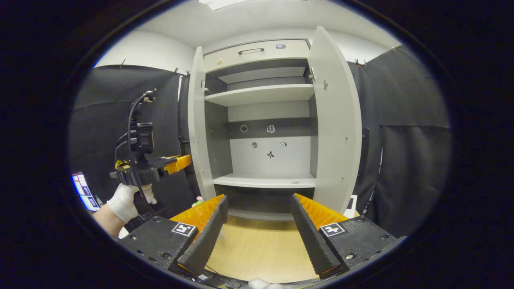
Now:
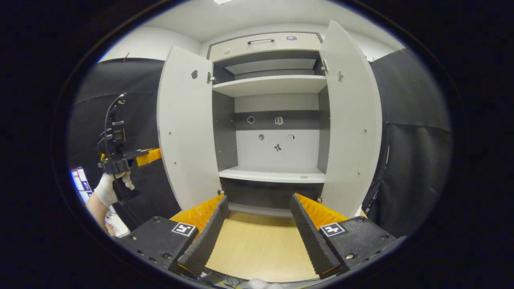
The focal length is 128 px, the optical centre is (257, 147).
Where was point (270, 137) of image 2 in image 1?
[263, 145]
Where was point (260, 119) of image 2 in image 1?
[253, 128]
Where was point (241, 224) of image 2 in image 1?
[238, 229]
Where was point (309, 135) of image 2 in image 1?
[301, 142]
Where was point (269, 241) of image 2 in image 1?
[265, 244]
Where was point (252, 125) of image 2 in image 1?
[246, 134]
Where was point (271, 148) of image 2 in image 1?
[264, 155]
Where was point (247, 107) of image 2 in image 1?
[241, 116]
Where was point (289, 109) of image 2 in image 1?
[281, 117]
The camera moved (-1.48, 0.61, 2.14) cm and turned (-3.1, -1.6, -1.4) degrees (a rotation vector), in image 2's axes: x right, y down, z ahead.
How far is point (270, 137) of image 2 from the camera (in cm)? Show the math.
Match in image 1: (263, 145)
Lens distortion: small
Corrected for the turn = (263, 145) rotated by (3.1, 1.6, 1.4) degrees = (267, 138)
Disparity in x = 267 − 270 = -3 px, too small to triangulate
Depth by eye ≈ 59.3 cm
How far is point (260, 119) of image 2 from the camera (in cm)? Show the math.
Match in image 1: (253, 128)
Lens distortion: small
Corrected for the turn = (253, 128) rotated by (3.1, 1.6, 1.4) degrees = (257, 121)
Disparity in x = 257 − 260 = -3 px, too small to triangulate
Depth by eye ≈ 58.0 cm
